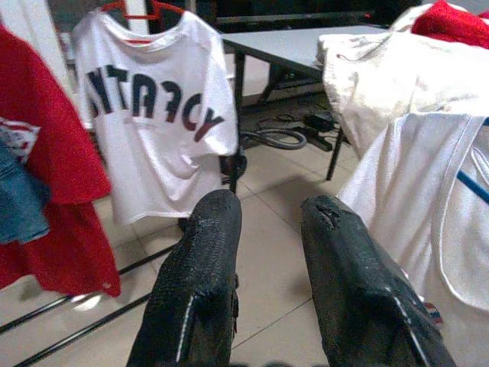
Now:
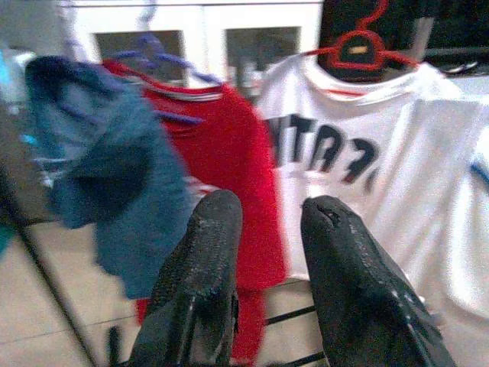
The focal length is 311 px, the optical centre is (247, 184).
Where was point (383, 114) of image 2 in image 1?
[175, 56]
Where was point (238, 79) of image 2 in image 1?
hidden
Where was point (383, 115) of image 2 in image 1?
[175, 58]
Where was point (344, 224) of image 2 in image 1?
on the gripper
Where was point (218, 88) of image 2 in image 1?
out of view
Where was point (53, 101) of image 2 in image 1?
out of view
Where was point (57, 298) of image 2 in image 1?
out of view
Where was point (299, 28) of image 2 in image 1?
out of view
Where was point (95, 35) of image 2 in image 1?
out of view
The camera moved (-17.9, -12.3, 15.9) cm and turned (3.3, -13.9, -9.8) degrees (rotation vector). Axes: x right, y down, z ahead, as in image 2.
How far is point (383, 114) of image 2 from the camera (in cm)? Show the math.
In image 1: (175, 56)
Lens distortion: small
Corrected for the turn = (175, 56) rotated by (-3.3, 13.9, 9.8) degrees = (272, 75)
Disparity in x = 272 - 383 = -111 px
Pixels from centre = 272 - 247 = 25 px
Depth = (focal length * move right - pixels from centre * move ahead) / disparity = (311 * (-17.9) - 25 * 15.9) / (-111) = (-5566.9 - 397.5) / (-111) = -5964.4 / (-111) = 53.7 cm
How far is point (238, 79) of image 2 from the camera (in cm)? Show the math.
In image 1: hidden, so can't triangulate
Depth by eye ≈ 103.0 cm
